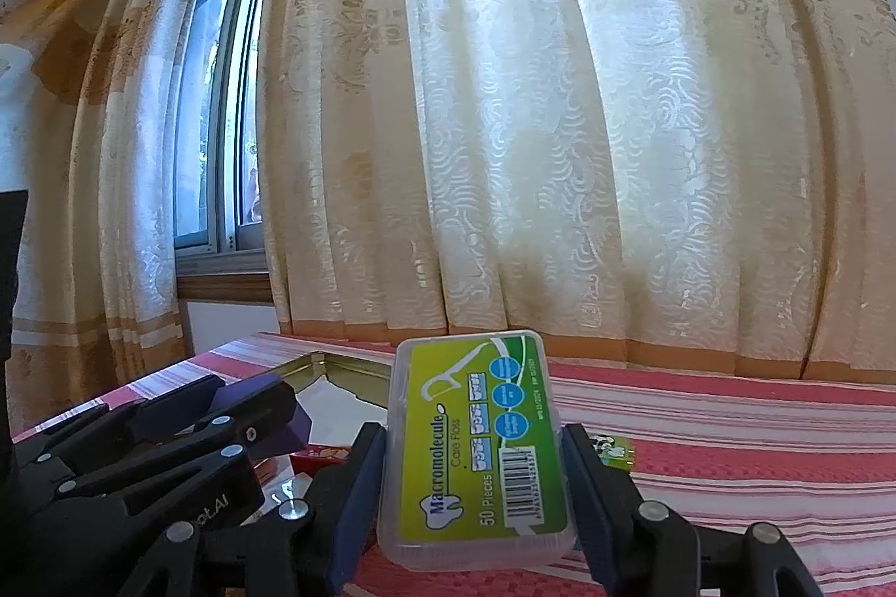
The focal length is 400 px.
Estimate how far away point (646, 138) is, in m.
0.412
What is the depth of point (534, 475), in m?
0.101
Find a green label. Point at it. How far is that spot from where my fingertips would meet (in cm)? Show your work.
Where the fingertips would meet: at (474, 438), depth ≈ 12.9 cm
Green label: at (482, 469), depth ≈ 10.4 cm
Forward = object depth - fingertip depth = 10.4 - 12.9 = -2.5 cm
Right of the fingertips ≈ 0.2 cm
Down from the fingertips ≈ 0.2 cm
Straight-line distance = √(forward² + right² + down²) = √((-2.5)² + 0.2² + 0.2²) = 2.5 cm
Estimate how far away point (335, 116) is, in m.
0.519
